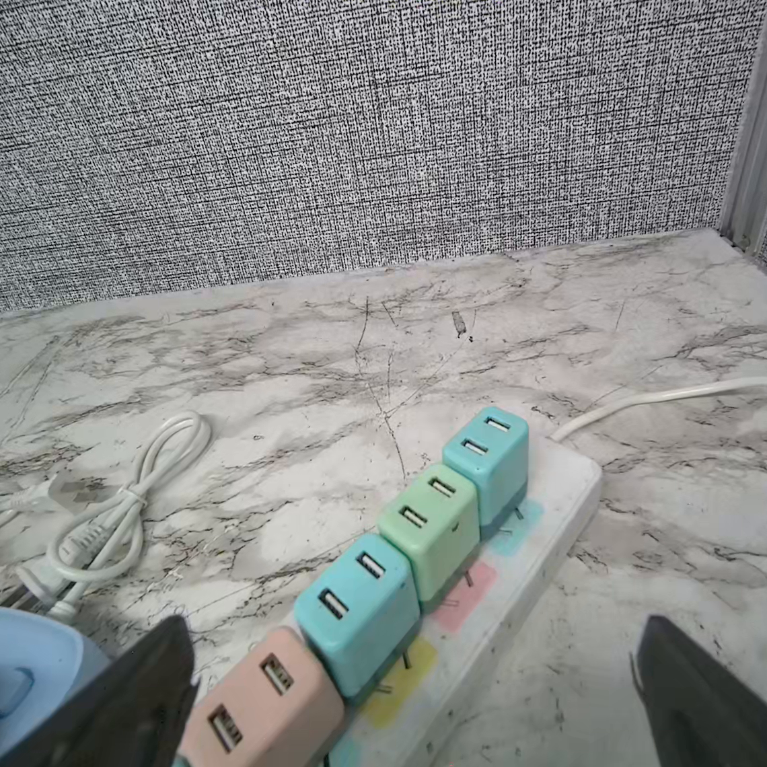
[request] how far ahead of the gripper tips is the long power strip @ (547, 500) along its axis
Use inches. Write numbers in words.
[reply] five inches
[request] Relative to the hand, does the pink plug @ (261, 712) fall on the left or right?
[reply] left
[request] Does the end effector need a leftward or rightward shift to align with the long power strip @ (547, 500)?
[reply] right
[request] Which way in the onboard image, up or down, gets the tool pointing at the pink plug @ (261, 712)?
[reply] down
